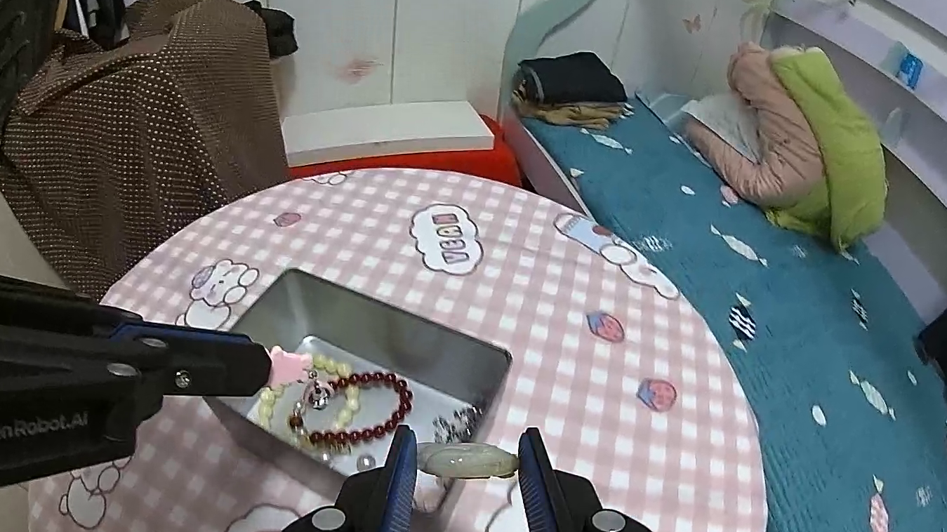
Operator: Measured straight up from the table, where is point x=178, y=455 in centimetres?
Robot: 0.0 cm.
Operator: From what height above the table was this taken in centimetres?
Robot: 23.9 cm.
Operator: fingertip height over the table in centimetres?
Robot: 11.6 cm.
